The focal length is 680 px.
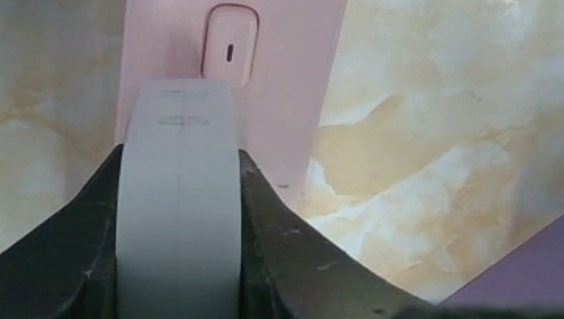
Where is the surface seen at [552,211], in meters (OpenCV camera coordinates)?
(0.075, 0.014, 0.207)

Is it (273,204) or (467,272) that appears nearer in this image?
(273,204)

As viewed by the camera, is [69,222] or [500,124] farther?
[500,124]

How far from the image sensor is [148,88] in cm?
12.3

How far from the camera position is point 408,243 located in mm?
209

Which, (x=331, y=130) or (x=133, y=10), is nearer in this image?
(x=133, y=10)

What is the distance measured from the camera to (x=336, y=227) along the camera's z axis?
0.20m

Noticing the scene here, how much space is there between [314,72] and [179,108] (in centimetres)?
3.4

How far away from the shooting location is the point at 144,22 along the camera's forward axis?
5.15 inches

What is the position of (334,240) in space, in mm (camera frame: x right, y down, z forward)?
(14, 23, 205)

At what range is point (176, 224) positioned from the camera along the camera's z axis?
0.322 feet

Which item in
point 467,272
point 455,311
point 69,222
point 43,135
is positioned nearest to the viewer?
point 455,311

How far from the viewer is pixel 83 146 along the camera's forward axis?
179mm

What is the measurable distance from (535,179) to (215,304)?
128 millimetres

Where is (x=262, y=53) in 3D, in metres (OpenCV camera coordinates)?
(-0.004, -0.022, 0.137)

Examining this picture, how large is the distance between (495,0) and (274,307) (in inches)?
4.68

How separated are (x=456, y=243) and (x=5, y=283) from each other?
15.8 cm

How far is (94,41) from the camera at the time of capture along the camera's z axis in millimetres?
162

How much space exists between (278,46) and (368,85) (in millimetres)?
47

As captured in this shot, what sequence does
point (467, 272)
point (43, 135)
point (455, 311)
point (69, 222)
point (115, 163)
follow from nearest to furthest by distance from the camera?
1. point (455, 311)
2. point (69, 222)
3. point (115, 163)
4. point (43, 135)
5. point (467, 272)

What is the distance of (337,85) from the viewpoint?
0.579ft

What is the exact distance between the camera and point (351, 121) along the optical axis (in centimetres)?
18.3
